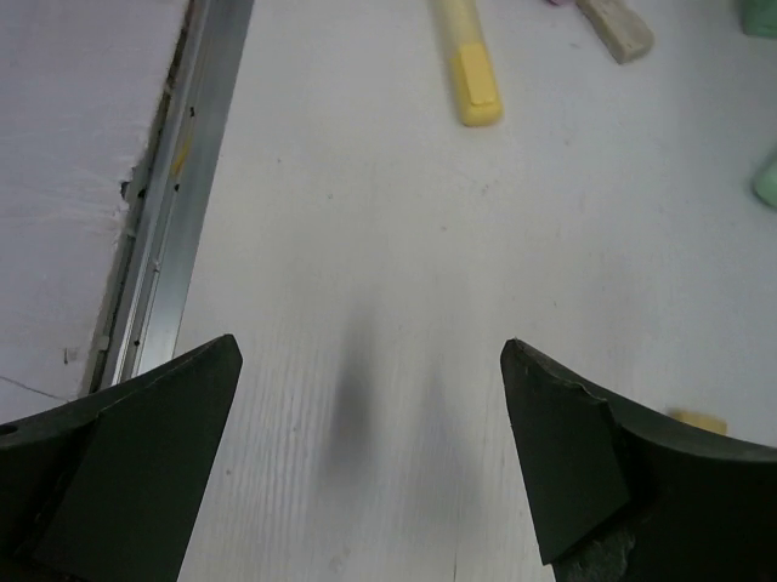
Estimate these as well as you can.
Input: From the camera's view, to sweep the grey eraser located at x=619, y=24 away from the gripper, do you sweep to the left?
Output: no
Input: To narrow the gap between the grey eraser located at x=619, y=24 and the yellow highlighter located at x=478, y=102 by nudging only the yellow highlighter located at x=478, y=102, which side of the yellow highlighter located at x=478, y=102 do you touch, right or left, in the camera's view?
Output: left
